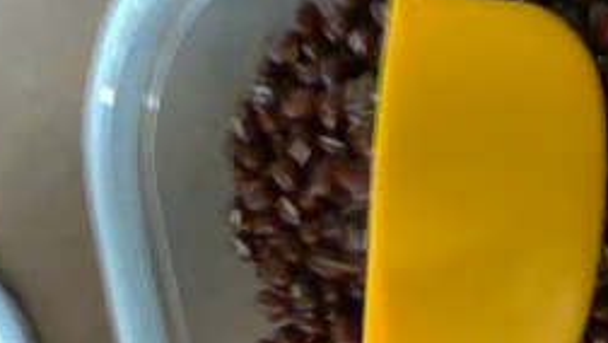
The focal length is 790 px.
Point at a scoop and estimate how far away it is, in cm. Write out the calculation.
Position in the image: (488, 146)
Edges: (370, 241), (596, 254)
Size in pixels = sqrt((596 - 370)^2 + (254 - 241)^2) = 226 px
Physical size ≈ 3.0 cm
Distance from the camera = focal length * physical size / size in pixels = 790 * 3.0 / 226 = 10.5 cm
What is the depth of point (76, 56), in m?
0.33
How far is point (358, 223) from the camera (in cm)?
15.3
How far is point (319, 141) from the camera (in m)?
0.16
